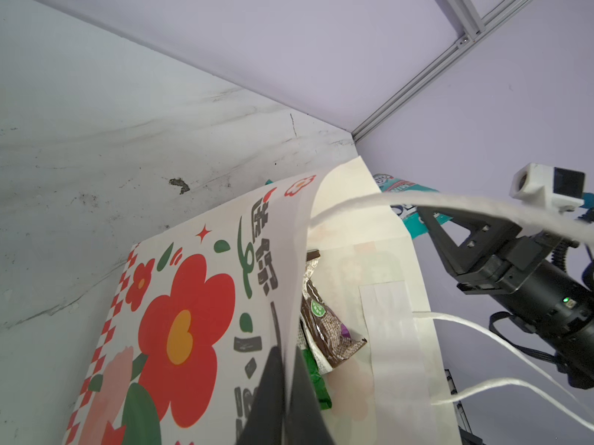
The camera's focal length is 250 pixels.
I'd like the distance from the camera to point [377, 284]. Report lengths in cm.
Approximately 22.8 centimeters.
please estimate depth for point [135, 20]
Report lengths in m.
Close to 0.442 meters.
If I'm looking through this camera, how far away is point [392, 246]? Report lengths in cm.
Somewhere near 22.3 centimeters.
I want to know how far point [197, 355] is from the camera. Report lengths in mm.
Roughly 123 millimeters.
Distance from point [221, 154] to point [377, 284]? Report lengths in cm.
roughly 37.7 centimeters
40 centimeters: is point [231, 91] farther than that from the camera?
yep
